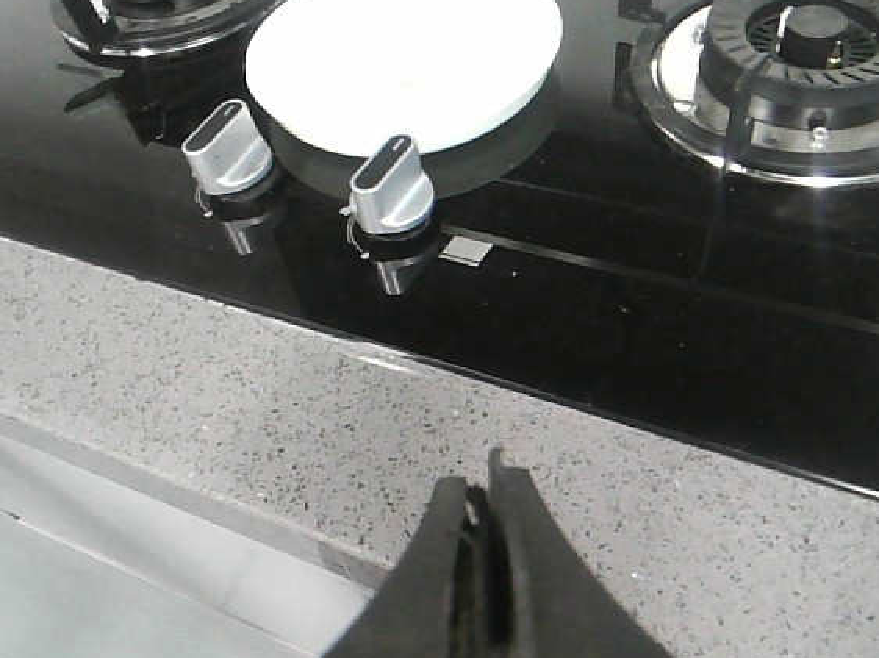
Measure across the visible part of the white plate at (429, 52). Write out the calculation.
Actual size ≈ 18.0 cm
Edge pixels: (246, 60), (552, 60)
Size in pixels = 552 - 246 = 306 px
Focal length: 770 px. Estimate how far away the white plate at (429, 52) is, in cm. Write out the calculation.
Distance = focal length × actual size / size in pixels = 770 × 18.0 / 306 = 45.3 cm
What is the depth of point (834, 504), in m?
0.283
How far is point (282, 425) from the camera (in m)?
0.329
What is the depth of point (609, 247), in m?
0.366
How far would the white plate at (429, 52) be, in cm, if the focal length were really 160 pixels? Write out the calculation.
Distance = focal length × actual size / size in pixels = 160 × 18.0 / 306 = 9.4 cm
